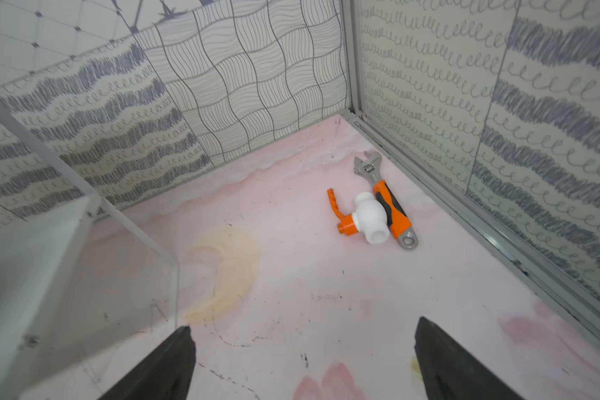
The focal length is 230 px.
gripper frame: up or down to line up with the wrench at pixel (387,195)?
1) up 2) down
2
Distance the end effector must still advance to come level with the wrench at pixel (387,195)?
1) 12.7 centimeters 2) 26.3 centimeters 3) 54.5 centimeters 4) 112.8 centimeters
2
